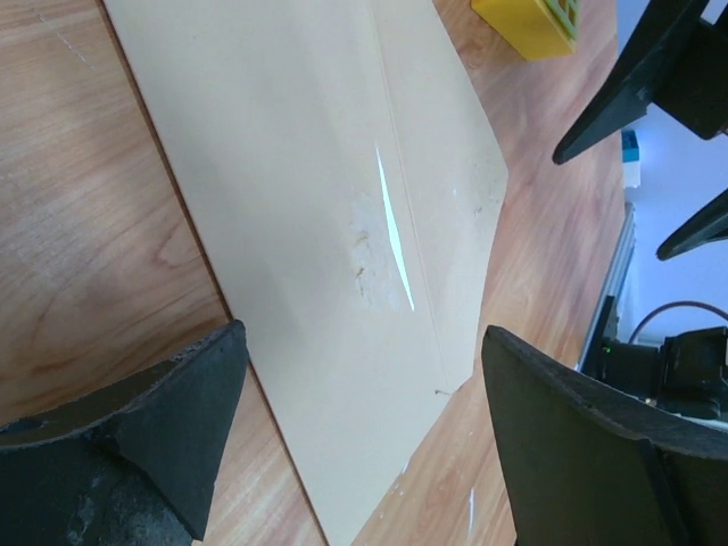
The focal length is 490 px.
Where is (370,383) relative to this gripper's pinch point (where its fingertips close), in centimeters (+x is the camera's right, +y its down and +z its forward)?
(0.4, 3.0, 6.6)

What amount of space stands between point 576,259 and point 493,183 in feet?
0.766

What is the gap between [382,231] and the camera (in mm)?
214

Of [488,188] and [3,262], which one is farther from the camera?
[488,188]

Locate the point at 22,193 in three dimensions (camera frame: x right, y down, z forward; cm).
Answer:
(-7.3, -1.7, 10.4)

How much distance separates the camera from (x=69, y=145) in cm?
11.1

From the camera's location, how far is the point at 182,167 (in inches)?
5.28

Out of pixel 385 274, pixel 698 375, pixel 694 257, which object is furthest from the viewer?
pixel 694 257

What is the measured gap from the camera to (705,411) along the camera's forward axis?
503mm

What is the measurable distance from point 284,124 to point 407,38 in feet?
0.301

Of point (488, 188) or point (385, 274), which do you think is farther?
point (488, 188)

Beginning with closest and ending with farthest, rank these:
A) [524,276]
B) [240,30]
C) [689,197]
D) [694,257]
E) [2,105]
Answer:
[2,105] → [240,30] → [524,276] → [689,197] → [694,257]

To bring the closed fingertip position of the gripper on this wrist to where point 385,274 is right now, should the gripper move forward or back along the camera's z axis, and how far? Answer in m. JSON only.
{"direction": "forward", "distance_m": 0.068}

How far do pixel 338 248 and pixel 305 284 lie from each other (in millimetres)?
22

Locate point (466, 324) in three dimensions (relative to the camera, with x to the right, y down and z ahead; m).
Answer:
(0.061, 0.031, 0.292)

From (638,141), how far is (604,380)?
14.88 inches

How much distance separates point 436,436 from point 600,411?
0.199 metres

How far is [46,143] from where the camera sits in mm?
107

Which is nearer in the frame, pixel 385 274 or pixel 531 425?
pixel 531 425

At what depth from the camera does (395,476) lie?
23.8 centimetres

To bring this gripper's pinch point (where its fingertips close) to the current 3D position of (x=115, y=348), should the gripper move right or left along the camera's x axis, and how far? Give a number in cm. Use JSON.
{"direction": "left", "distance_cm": 6.1}

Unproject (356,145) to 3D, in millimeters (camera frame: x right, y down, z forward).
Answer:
(-3, -51, 195)

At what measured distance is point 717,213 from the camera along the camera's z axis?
0.689ft

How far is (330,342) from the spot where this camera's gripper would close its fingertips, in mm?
43

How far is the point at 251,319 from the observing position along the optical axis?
0.518 feet

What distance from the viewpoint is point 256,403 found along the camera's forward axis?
16.2 centimetres

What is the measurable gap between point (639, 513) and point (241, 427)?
122 millimetres
